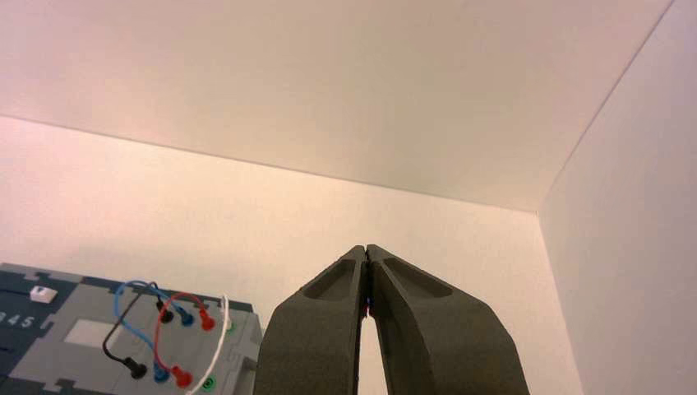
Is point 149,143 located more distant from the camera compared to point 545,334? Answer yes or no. Yes.
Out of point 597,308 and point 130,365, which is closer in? Point 130,365.
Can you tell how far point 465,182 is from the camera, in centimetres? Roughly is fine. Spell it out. Sixty-two centimetres.
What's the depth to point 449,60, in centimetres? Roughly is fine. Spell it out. Forty-nine centimetres.
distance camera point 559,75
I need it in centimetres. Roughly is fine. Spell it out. Forty-eight centimetres.
